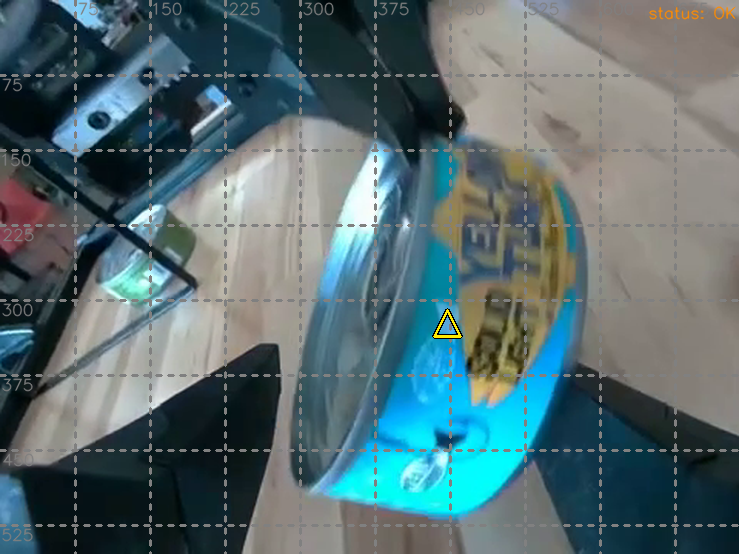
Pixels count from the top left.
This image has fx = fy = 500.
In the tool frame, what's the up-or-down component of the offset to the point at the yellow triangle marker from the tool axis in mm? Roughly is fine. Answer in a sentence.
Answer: The vertical component of the point at the yellow triangle marker's offset from the gripper axis, in the wrist image, is 22 mm up.
